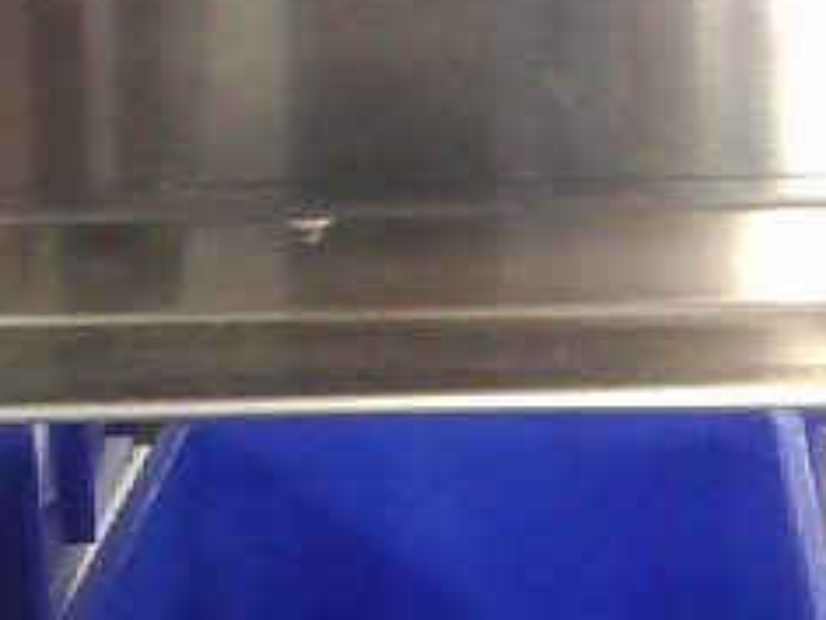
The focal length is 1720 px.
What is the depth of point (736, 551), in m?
0.904
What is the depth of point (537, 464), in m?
0.897
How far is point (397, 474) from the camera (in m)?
0.900
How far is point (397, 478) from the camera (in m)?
0.901
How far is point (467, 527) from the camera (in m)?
0.912
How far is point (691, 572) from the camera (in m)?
0.906
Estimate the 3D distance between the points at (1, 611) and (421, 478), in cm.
24.9
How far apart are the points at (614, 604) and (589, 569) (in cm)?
2.2
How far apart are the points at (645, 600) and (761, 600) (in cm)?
6.1
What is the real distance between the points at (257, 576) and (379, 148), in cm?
72.8
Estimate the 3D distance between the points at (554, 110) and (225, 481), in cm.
70.5
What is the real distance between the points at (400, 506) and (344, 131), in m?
0.693
